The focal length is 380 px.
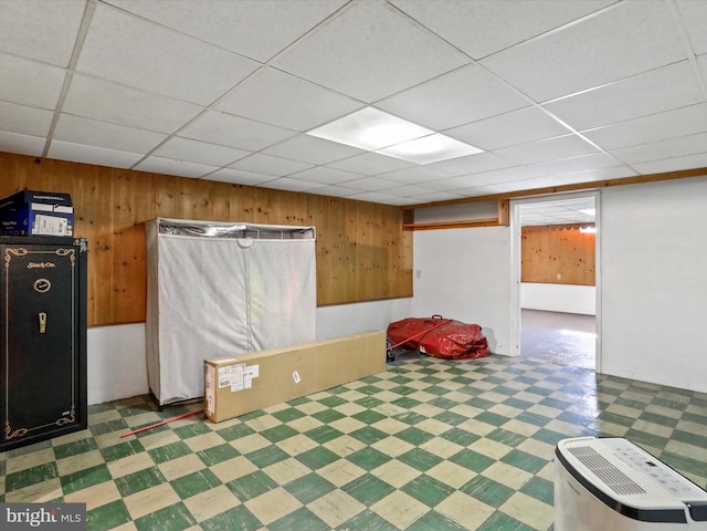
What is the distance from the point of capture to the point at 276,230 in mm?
4617

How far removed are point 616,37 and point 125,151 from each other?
3.55 metres

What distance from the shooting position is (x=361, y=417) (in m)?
3.55

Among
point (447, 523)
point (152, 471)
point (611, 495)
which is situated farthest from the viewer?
point (152, 471)

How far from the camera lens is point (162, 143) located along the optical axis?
314cm

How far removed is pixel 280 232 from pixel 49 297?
2302 mm

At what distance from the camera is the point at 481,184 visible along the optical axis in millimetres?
4910

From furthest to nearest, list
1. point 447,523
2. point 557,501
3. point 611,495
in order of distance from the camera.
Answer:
point 447,523 > point 557,501 > point 611,495

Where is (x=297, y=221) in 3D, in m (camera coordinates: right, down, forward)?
(-0.79, -0.62, 5.43)

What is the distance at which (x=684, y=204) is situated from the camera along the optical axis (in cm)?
434

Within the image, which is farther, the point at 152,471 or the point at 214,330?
the point at 214,330

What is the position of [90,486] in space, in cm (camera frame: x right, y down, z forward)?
(-170, 142, 246)

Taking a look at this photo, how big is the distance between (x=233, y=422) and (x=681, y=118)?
13.8 feet

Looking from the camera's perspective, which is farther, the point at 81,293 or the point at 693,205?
the point at 693,205

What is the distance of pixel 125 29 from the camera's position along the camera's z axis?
1598mm

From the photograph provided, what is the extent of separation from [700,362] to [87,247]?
6.48 metres

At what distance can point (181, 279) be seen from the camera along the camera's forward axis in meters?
3.81

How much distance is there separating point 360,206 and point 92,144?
3.90 meters

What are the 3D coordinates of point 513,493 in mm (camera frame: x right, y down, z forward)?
(1001, 1430, 2396)

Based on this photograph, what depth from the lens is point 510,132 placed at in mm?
2898

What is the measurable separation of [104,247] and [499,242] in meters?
5.23

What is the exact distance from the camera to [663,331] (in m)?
4.48

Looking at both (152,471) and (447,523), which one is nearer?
(447,523)
